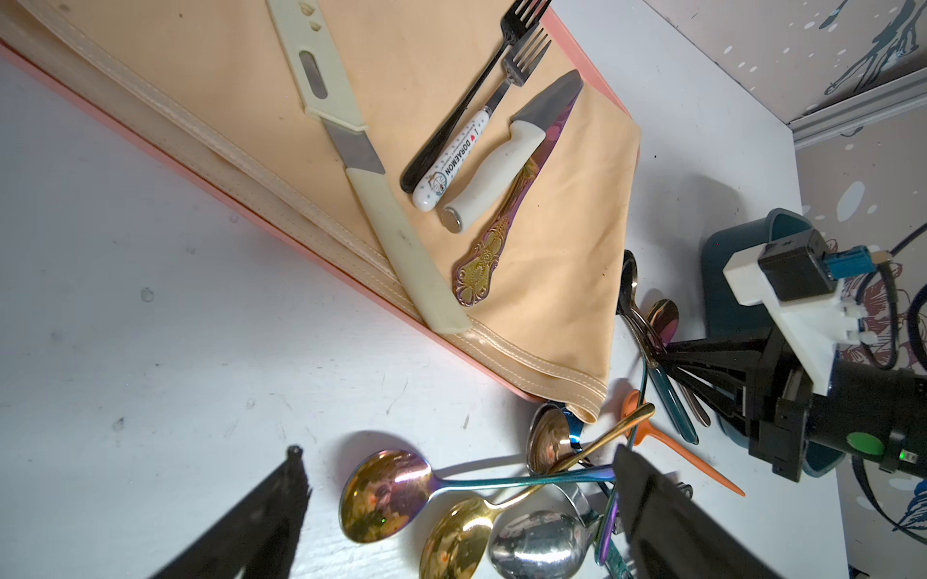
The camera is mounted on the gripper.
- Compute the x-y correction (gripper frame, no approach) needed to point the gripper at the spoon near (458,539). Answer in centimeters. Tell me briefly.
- Go 0.2 centimeters left and 10.9 centimeters down.
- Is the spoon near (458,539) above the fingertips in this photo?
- No.
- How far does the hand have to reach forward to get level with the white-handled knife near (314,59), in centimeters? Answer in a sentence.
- The forward offset of the white-handled knife near (314,59) from the gripper's fingertips along the gripper's axis is 14.2 centimeters.
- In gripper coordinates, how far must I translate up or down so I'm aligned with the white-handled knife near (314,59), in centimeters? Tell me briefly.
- It's 10.9 centimeters up.
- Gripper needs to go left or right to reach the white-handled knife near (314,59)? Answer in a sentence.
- To reach the white-handled knife near (314,59), the hand has to go left.
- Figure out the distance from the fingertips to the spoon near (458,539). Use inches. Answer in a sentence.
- Measured at the fingertips, my distance to the spoon near (458,539) is 4.5 inches.
